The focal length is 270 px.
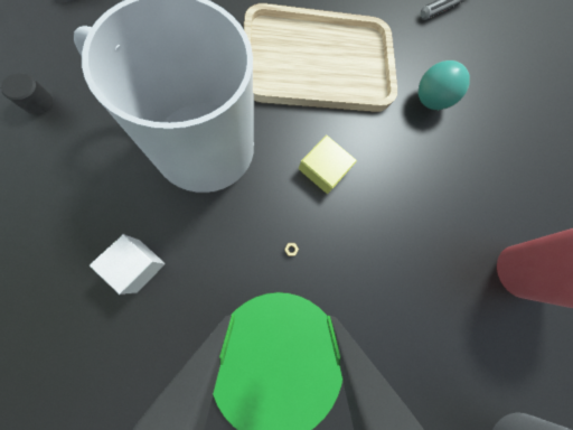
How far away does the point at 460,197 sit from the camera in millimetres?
259

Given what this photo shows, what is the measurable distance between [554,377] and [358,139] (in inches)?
10.46

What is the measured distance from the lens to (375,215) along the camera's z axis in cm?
24.4

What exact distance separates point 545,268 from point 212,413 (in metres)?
0.27

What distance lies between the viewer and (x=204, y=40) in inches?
7.16

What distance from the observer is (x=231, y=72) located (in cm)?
19.7

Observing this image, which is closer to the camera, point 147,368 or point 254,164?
point 147,368

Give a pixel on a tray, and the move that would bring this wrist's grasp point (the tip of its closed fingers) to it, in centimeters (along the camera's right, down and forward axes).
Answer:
(320,58), offset (3.8, -21.6, 13.3)

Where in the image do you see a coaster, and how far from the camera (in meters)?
(278, 365), 0.202 meters

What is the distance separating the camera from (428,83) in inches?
9.92

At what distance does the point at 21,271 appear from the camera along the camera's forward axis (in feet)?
0.66

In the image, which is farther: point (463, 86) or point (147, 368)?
point (463, 86)

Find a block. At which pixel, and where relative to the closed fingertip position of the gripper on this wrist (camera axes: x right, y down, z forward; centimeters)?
(327, 164), offset (3.8, -9.9, 8.8)

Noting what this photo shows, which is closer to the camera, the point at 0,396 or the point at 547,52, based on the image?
the point at 0,396

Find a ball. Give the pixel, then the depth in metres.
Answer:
(443, 85), 0.244 metres

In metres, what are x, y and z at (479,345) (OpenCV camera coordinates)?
(0.163, 0.110, 0.226)

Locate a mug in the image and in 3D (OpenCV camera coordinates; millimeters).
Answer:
[176, 83], at (-89, -106, 216)

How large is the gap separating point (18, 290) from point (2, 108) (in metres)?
0.16

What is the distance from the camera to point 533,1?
1.109 ft

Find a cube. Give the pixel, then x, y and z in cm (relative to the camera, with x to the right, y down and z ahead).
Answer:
[127, 264], at (-10.9, 3.4, 18.4)

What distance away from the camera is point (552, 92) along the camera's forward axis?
305 mm

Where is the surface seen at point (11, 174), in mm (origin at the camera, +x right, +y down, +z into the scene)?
(-223, -33, 217)

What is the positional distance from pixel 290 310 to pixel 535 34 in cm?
43.4
